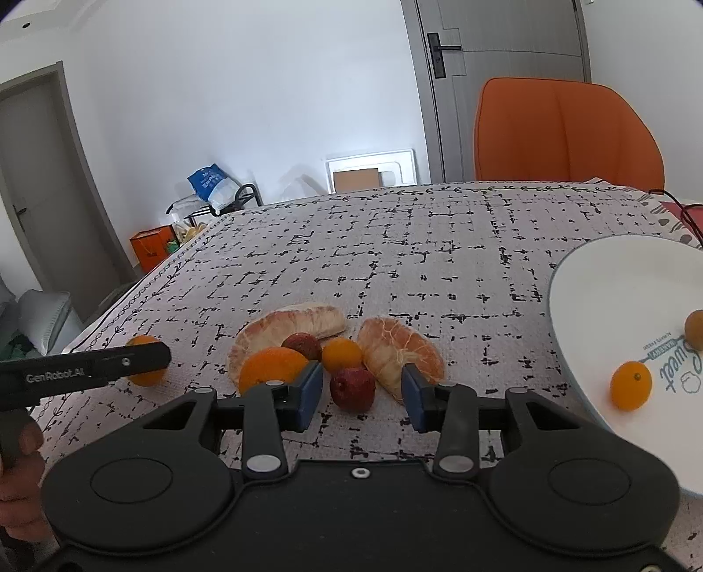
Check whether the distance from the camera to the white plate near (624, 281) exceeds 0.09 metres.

yep

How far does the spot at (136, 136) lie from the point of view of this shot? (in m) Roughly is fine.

1.7 metres

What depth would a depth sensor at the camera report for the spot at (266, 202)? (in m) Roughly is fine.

1.9 metres

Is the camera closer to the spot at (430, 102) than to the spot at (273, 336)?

nope

